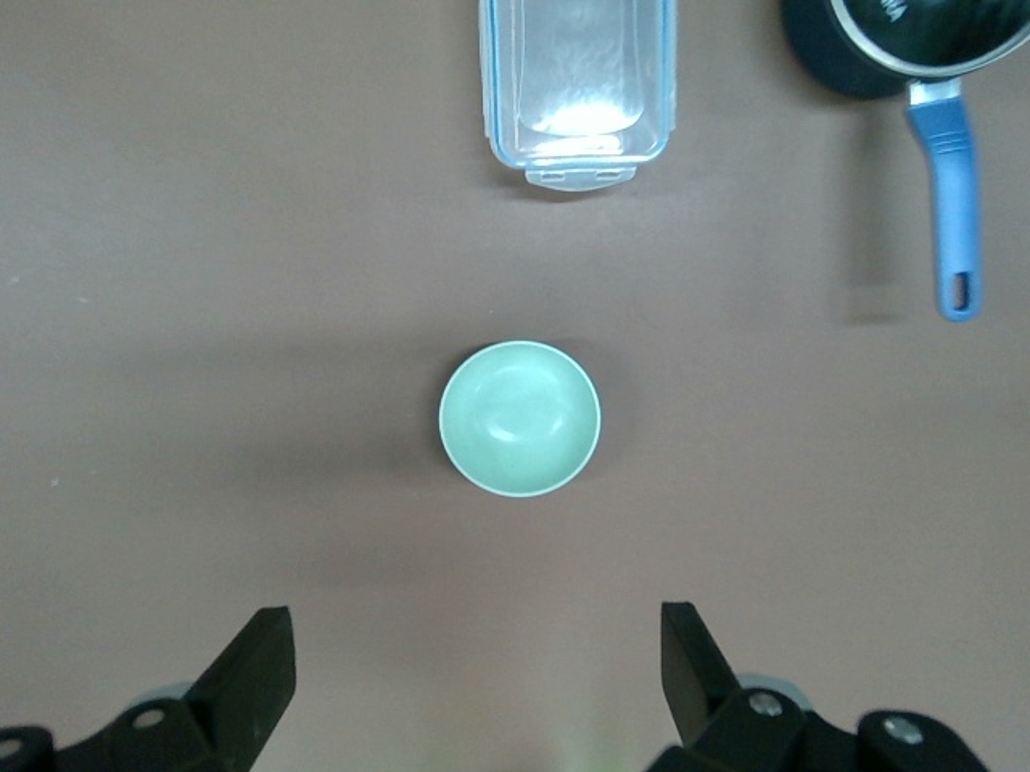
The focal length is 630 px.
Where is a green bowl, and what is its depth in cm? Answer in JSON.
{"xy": [520, 409], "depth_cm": 56.1}
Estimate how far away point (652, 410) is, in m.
0.566
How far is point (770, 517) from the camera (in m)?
0.587
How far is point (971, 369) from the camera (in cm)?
55.6
